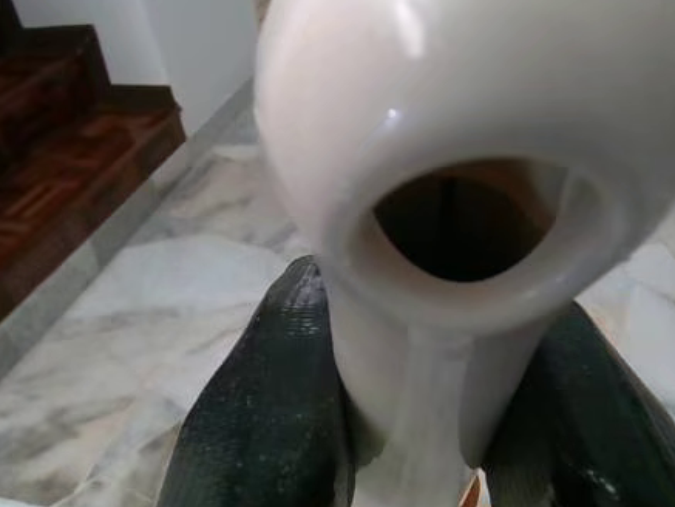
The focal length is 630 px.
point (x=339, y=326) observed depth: 6.2 centimeters
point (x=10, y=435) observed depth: 110.8 centimeters
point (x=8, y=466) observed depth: 105.9 centimeters
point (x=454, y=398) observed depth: 6.3 centimeters
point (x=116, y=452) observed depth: 104.8 centimeters
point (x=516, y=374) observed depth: 6.5 centimeters
